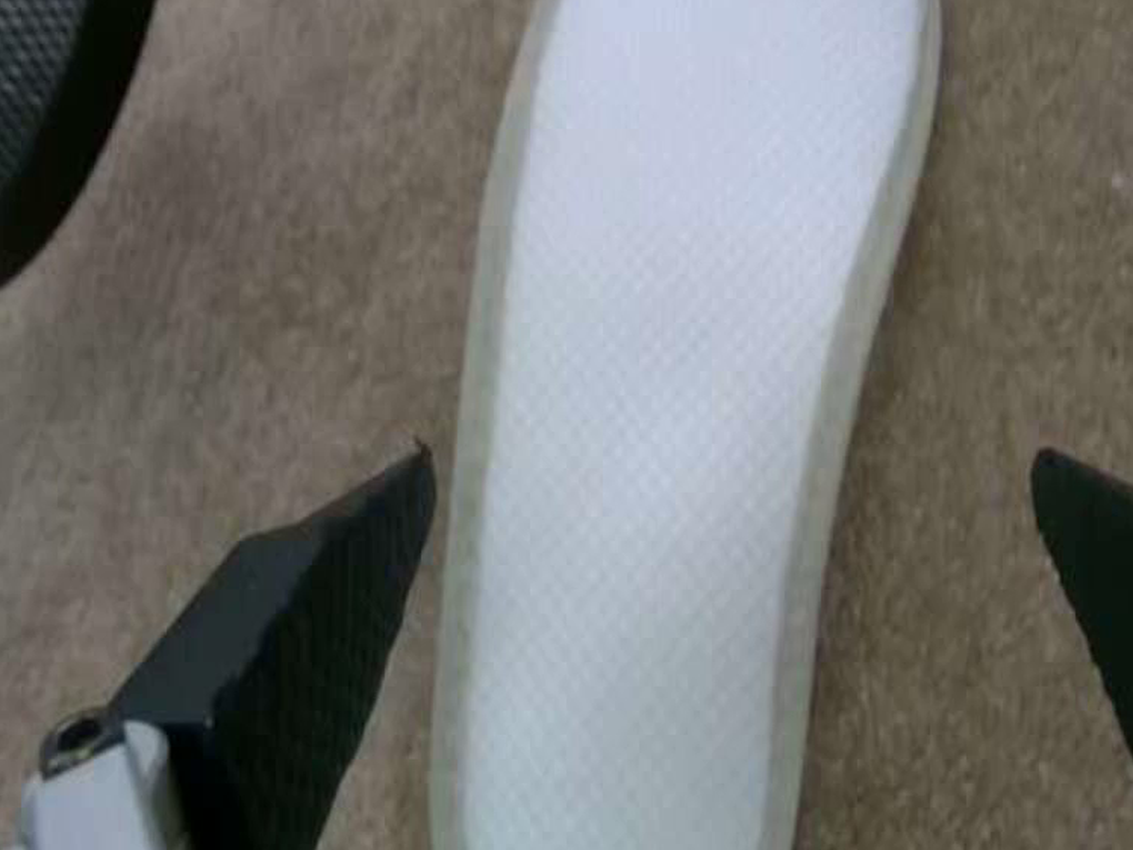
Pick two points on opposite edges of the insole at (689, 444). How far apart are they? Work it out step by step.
True size ≈ 9.3 cm
Endpoints: (459, 400), (841, 473)
Apparent size = √((841 − 459)² + (473 − 400)²) = 389 px
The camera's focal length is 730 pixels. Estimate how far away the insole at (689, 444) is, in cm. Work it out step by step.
Depth = focal length × true size / apparent size = 730 × 9.3 / 389 = 17.5 cm
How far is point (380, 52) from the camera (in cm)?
31.2
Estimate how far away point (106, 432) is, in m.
0.31
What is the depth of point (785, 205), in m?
0.17
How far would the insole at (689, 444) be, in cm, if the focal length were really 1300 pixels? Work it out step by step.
Depth = focal length × true size / apparent size = 1300 × 9.3 / 389 = 31.1 cm
